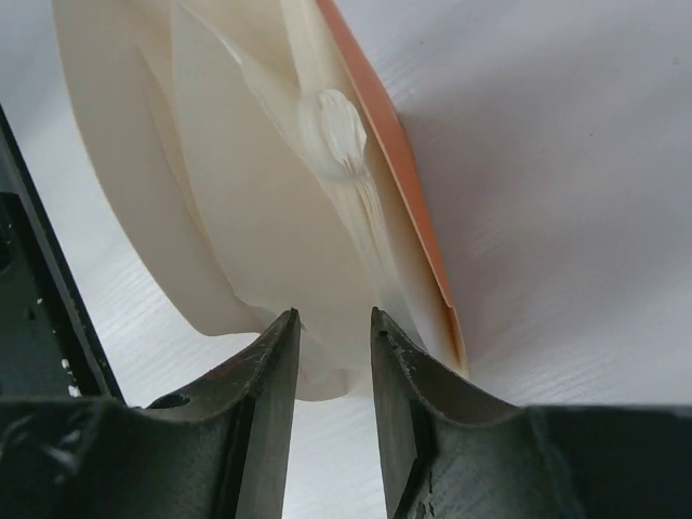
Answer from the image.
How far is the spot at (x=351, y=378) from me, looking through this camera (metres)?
0.200 m.

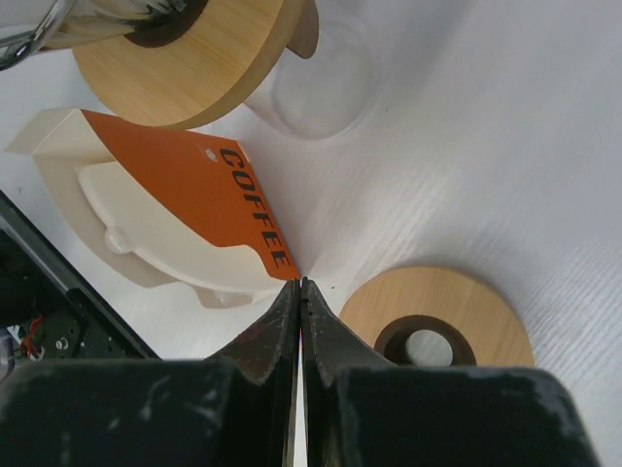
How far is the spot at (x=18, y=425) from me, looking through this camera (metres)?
0.030 m.

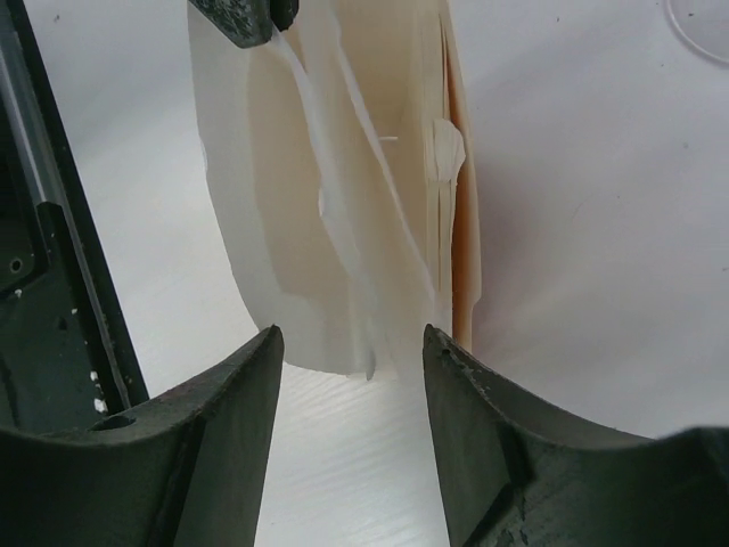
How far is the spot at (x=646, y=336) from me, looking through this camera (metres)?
0.202 m.

